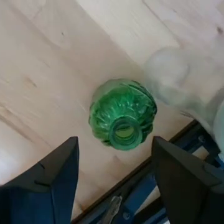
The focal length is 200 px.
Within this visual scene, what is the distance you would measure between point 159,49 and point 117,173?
0.154m

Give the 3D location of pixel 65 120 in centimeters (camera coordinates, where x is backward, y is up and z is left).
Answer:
(-23.4, -1.0, 5.4)

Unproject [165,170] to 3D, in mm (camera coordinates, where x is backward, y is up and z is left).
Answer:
(-97, -28, -25)

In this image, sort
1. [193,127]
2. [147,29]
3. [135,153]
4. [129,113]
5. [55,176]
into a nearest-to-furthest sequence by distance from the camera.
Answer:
[55,176], [129,113], [147,29], [193,127], [135,153]

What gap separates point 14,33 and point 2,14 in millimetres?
22

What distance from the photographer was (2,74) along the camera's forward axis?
0.217 metres

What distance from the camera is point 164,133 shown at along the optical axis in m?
0.239

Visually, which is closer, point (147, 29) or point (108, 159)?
point (147, 29)

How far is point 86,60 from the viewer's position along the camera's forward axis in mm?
214

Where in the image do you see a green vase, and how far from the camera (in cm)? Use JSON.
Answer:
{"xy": [122, 121], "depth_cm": 16.4}

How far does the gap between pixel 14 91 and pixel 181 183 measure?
0.205 m

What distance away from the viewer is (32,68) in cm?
21.6

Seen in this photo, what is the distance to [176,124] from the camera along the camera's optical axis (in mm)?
236

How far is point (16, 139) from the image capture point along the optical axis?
0.242m

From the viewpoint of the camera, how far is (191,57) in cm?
21.3

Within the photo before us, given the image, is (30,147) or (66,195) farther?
(30,147)

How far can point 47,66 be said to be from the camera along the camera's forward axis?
0.215 metres

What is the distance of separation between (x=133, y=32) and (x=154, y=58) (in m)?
0.034
